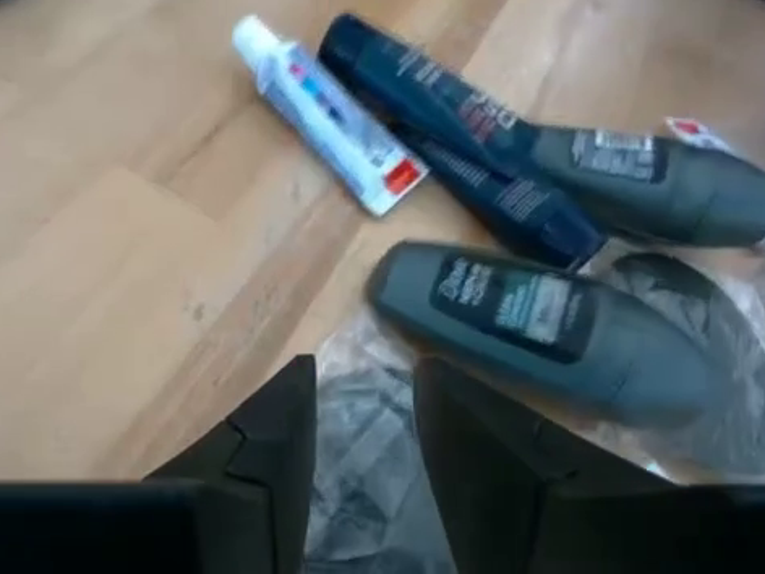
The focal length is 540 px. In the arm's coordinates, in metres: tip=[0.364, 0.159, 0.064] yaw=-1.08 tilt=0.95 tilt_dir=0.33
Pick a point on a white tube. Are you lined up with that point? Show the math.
White tube: at (328, 112)
Spot straight below the gripper: (298, 460)
Error right in the image: about 0.004 m
Error up in the image: about 0.131 m
Image right, in the arm's axes = (cos(yaw), sin(yaw)) = (cos(-1.08), sin(-1.08)) = (0.471, -0.882)
Image up, in the arm's axes = (-sin(yaw), cos(yaw)) = (0.882, 0.471)
Move = error right * image right + error up * image up = 0.004 * (0.471, -0.882) + 0.131 * (0.882, 0.471) = (0.117, 0.058) m
Target = tip + move = (0.364, 0.159) + (0.117, 0.058) = (0.481, 0.217) m
Distance to move = sqrt(0.117^2 + 0.058^2) = 0.131 m
Lined up (within 0.02 m)? 0.131 >= 0.02, so no
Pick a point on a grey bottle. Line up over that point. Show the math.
Grey bottle: at (530, 325)
Spot straight below the gripper: (298, 460)
Error right in the image: about 0.065 m
Error up in the image: about 0.038 m
Image right, in the arm's axes = (cos(yaw), sin(yaw)) = (cos(-1.08), sin(-1.08)) = (0.471, -0.882)
Image up, in the arm's axes = (-sin(yaw), cos(yaw)) = (0.882, 0.471)
Move = error right * image right + error up * image up = 0.065 * (0.471, -0.882) + 0.038 * (0.882, 0.471) = (0.064, -0.039) m
Target = tip + move = (0.364, 0.159) + (0.064, -0.039) = (0.428, 0.120) m
Distance to move = sqrt(0.064^2 + (-0.039)^2) = 0.075 m
Lined up to begin with (within 0.02 m)? 0.075 >= 0.02, so no
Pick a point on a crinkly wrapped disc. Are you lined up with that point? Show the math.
Crinkly wrapped disc: at (754, 402)
Spot straight below the gripper: (298, 460)
Error right in the image: about 0.183 m
Error up in the image: about 0.033 m
Image right, in the arm's axes = (cos(yaw), sin(yaw)) = (cos(-1.08), sin(-1.08)) = (0.471, -0.882)
Image up, in the arm's axes = (-sin(yaw), cos(yaw)) = (0.882, 0.471)
Move = error right * image right + error up * image up = 0.183 * (0.471, -0.882) + 0.033 * (0.882, 0.471) = (0.115, -0.146) m
Target = tip + move = (0.364, 0.159) + (0.115, -0.146) = (0.479, 0.013) m
Distance to move = sqrt(0.115^2 + (-0.146)^2) = 0.186 m
Lined up (within 0.02 m)? 0.186 >= 0.02, so no
